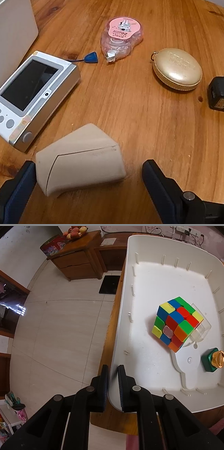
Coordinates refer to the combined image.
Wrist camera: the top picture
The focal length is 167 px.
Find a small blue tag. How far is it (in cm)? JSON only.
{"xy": [92, 57], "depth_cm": 17.5}
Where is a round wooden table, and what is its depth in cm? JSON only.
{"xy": [142, 41], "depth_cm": 18.9}
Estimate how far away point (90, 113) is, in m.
0.152
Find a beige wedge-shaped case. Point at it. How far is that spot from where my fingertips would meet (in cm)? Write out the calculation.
Where the fingertips would meet: at (92, 164), depth ≈ 12.9 cm
Beige wedge-shaped case: at (80, 159), depth ≈ 11.0 cm
Forward = object depth − fingertip depth = 11.0 − 12.9 = -1.9 cm
Right of the fingertips ≈ -0.8 cm
Down from the fingertips ≈ -0.9 cm
Total distance = √(forward² + right² + down²) = √((-1.9)² + (-0.8)² + (-0.9)²) = 2.2 cm
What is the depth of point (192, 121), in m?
0.137
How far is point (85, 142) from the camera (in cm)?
11.6
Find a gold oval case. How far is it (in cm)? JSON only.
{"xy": [177, 73], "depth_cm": 14.3}
